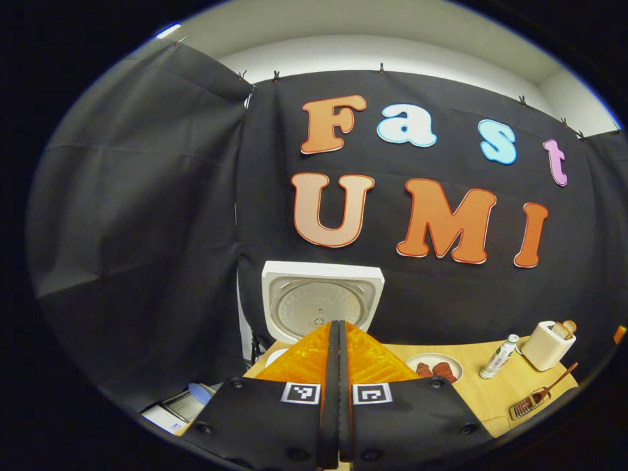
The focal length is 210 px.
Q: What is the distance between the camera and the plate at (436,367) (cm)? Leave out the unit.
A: 45.7
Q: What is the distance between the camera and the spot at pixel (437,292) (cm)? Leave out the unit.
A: 63.8
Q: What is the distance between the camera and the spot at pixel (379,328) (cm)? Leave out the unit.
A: 73.0
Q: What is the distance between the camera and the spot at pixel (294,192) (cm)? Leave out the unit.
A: 84.5
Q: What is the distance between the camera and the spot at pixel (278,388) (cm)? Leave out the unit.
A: 6.1
